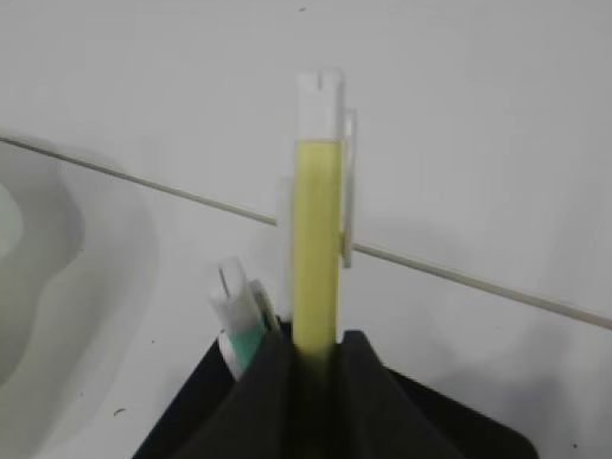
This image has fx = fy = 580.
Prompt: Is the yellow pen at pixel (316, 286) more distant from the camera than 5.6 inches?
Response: no

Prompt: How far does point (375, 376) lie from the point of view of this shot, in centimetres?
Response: 9.6 centimetres

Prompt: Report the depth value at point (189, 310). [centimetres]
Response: 26.6 centimetres

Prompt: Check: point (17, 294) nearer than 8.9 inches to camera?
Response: no

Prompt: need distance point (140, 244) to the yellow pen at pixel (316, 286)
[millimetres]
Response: 208 millimetres

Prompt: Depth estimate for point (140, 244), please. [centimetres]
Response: 29.3 centimetres

